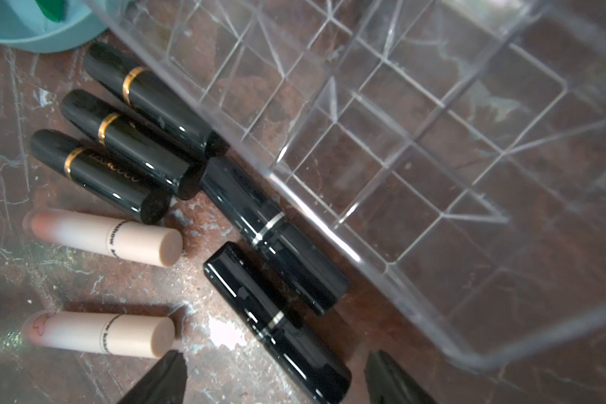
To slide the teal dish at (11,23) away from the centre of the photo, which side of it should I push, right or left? Right.
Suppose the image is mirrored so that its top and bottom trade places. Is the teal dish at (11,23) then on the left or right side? Left.
